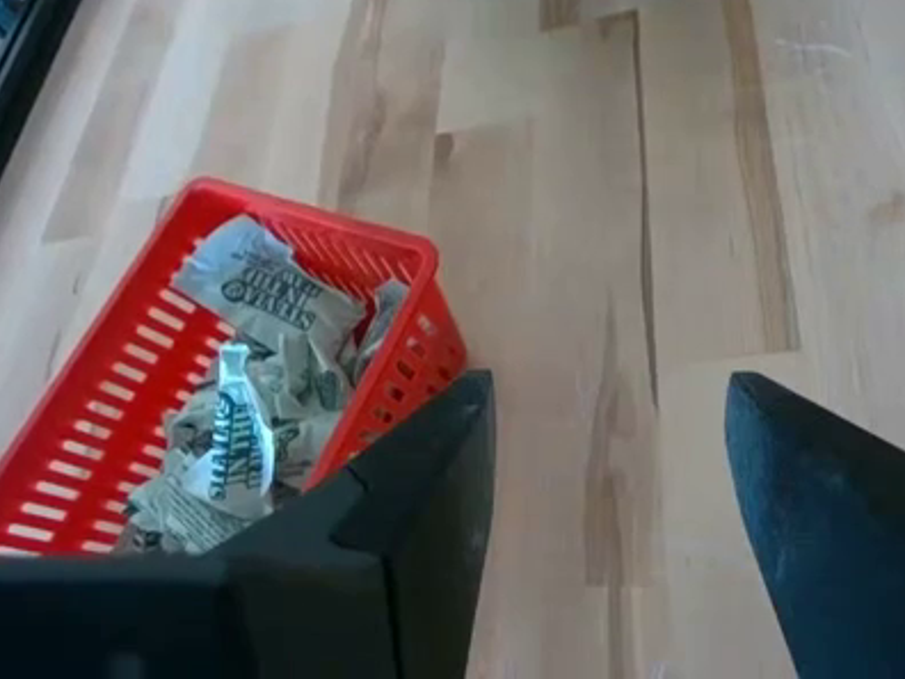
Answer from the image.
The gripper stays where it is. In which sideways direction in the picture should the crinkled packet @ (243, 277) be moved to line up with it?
right

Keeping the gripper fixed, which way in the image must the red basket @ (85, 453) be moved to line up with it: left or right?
right

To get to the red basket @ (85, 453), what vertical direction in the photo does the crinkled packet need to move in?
down

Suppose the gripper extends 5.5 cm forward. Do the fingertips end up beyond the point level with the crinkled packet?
no

